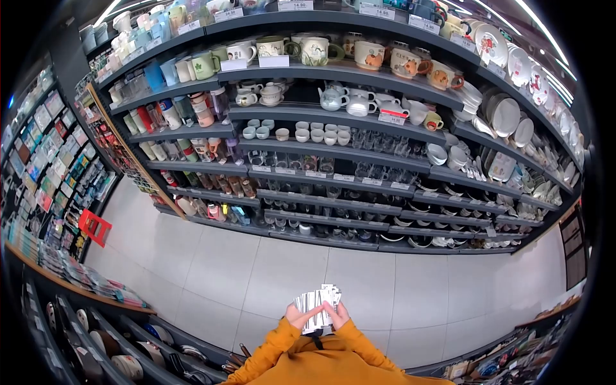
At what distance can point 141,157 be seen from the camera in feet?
3.584

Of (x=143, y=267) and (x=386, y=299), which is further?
(x=143, y=267)

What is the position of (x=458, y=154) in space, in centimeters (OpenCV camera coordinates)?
(80.3, -20.9, 71.7)

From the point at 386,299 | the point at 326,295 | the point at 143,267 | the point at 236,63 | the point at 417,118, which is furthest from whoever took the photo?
the point at 143,267

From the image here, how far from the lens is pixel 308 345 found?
0.492 meters

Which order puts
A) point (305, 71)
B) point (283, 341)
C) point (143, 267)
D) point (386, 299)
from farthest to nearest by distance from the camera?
point (143, 267) → point (386, 299) → point (305, 71) → point (283, 341)

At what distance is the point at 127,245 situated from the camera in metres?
1.671

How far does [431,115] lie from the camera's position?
0.577m

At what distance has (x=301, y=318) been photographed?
0.421 m

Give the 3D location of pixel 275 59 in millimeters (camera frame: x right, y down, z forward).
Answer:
(-69, -439, 519)

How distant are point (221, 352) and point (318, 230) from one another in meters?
1.202

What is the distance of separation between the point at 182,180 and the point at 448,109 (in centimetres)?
173.9

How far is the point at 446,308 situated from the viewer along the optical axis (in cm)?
118.0

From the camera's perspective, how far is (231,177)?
1.175 m

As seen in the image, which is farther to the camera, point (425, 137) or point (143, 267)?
point (143, 267)

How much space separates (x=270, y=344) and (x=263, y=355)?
0.038 metres

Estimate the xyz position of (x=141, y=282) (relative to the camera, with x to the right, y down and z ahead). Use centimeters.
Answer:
(-164.1, 90.2, 143.8)

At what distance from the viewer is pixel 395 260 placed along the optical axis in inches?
59.39

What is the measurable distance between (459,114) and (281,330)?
0.951m

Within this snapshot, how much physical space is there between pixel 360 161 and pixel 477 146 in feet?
2.652

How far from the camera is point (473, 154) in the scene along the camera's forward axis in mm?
805

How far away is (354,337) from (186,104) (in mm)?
1143

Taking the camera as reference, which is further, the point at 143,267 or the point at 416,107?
the point at 143,267
